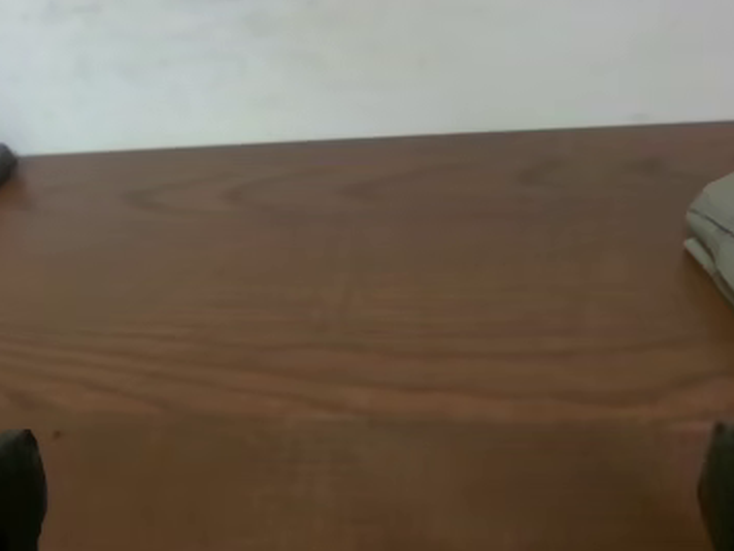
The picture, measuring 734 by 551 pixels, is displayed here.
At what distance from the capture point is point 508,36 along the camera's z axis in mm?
535

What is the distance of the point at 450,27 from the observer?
21.23 inches

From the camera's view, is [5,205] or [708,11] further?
[5,205]

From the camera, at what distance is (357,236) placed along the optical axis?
47.4 cm

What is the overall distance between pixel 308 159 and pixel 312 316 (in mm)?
225

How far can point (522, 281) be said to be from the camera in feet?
1.335

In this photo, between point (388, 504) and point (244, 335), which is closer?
point (388, 504)

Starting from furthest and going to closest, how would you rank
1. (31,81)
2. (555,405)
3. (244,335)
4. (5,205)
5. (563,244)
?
1. (31,81)
2. (5,205)
3. (563,244)
4. (244,335)
5. (555,405)

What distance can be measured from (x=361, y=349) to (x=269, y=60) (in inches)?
12.69

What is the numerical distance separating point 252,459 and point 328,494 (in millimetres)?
43

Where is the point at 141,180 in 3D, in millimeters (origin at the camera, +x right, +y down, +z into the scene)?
(-203, -86, 598)

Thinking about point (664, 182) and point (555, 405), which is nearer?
point (555, 405)

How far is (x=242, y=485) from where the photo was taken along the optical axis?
30.6cm

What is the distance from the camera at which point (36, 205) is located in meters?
0.584

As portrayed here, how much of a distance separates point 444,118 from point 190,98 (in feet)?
0.777

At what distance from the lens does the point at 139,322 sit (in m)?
0.419

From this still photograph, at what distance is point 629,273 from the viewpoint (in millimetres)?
400

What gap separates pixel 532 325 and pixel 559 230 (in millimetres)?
101

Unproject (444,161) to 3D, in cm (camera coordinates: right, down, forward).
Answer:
(6.5, -9.5, 55.4)

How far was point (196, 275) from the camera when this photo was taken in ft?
1.498

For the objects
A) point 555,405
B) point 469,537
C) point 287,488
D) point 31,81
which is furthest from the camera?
point 31,81

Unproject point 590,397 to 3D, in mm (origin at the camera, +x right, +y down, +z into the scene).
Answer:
(108, 58, 324)

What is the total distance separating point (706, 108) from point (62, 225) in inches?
21.12
